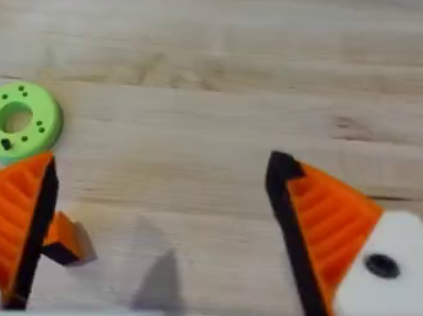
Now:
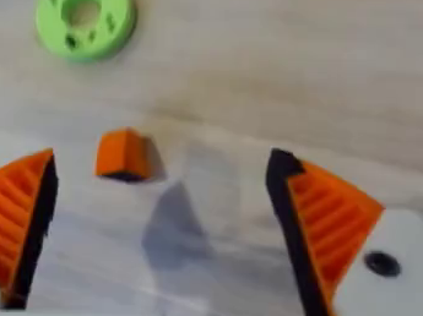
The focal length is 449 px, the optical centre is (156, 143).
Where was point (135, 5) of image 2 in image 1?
[61, 111]
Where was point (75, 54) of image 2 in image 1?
[11, 153]
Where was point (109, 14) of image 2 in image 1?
[39, 119]
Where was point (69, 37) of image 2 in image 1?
[4, 140]
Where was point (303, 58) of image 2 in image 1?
[202, 143]
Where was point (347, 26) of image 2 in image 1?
[232, 117]
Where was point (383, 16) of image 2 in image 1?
[257, 108]
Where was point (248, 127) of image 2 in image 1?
[165, 203]
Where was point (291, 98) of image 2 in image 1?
[196, 176]
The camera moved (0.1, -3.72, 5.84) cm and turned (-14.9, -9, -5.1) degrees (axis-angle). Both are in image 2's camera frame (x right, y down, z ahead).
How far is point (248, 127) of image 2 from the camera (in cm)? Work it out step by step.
Match in image 1: (165, 203)
Lens distortion: small
Corrected for the turn = (165, 203) rotated by (14.9, 9, 5.1) degrees = (236, 89)
Parallax in y = 89 - 127 = -38 px
Pixels from centre = 89 - 143 = -54 px
Depth = (focal length * move down - pixels from centre * move ahead) / parallax = (449 * (-3.72) - (-54) * 5.84) / (-38) = (-1670.28 - (-315.36)) / (-38) = -1354.92 / (-38) = 35.7 cm
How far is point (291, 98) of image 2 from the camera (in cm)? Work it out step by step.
Match in image 1: (196, 176)
Lens distortion: small
Corrected for the turn = (196, 176) rotated by (14.9, 9, 5.1) degrees = (272, 64)
Parallax in y = 64 - 98 = -34 px
Pixels from centre = 64 - 143 = -79 px
Depth = (focal length * move down - pixels from centre * move ahead) / parallax = (449 * (-3.72) - (-79) * 5.84) / (-34) = (-1670.28 - (-461.36)) / (-34) = -1208.92 / (-34) = 35.6 cm
